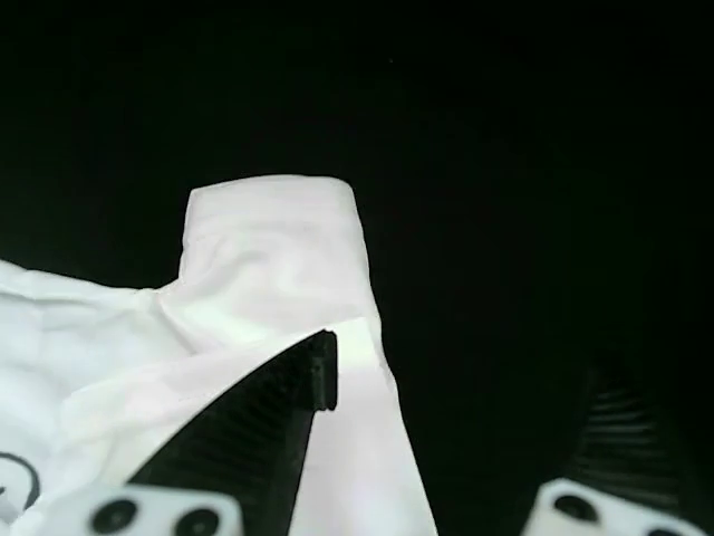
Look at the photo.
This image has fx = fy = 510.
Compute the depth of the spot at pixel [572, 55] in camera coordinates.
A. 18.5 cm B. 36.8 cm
A

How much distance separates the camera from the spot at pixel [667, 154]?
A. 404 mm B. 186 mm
B

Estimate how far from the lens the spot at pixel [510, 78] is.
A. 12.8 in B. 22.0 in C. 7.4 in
C

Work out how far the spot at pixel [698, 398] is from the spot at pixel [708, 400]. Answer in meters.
0.004 m

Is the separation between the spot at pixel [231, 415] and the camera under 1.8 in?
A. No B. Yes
A

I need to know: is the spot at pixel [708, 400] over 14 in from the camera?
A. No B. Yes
A

